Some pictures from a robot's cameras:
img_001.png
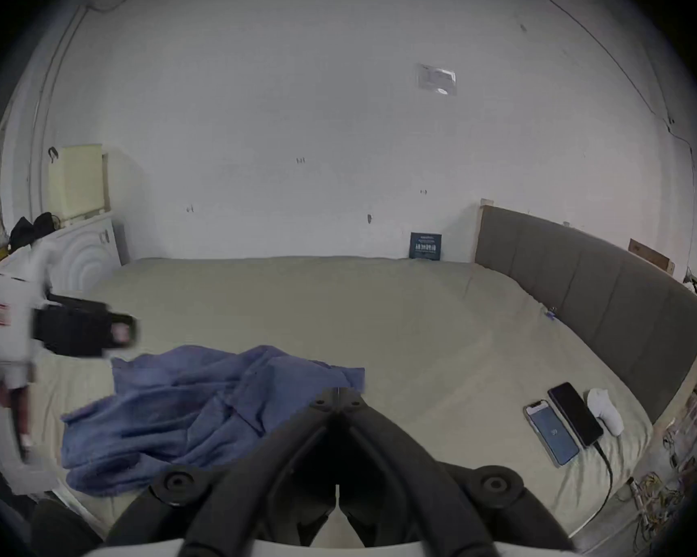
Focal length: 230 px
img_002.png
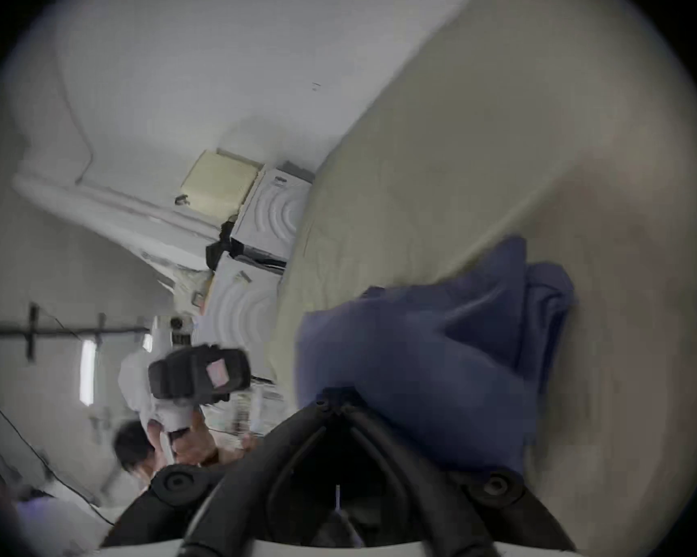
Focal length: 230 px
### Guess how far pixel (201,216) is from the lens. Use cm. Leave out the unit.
183.0

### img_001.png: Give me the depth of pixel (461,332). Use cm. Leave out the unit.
52.3

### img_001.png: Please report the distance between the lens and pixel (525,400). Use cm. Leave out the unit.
31.7

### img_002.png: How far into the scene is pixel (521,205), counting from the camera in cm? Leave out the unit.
11.1

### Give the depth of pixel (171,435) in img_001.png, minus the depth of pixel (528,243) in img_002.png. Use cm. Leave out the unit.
10.7

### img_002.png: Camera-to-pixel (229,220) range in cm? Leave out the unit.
142.8

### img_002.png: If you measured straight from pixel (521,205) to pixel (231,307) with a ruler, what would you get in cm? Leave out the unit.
118.8

